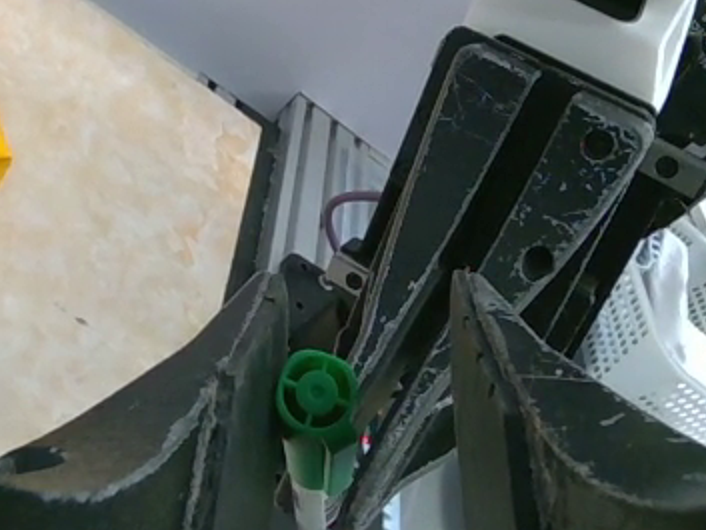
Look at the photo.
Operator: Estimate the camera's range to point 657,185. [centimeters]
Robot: roughly 22.8 cm
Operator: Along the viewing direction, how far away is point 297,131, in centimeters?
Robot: roughly 77.3 cm
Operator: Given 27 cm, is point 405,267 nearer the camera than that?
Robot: yes
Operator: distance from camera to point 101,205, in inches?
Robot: roughly 22.1 in
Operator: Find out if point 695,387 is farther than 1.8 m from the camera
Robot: no
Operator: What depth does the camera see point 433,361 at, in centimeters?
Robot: roughly 20.8 cm
